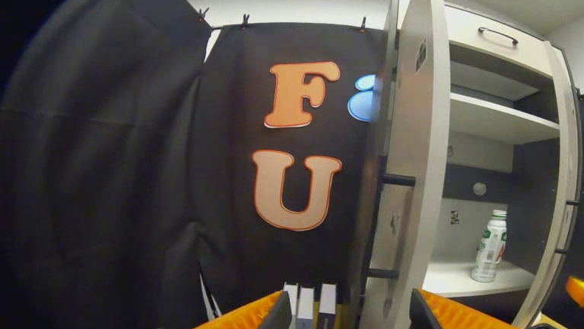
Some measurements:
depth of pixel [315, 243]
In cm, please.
82.2
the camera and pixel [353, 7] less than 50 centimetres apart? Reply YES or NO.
NO
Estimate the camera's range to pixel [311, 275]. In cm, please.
82.5
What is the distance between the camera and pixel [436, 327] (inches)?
2.9
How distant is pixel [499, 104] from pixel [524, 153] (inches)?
8.3
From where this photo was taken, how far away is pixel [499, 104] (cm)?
56.6
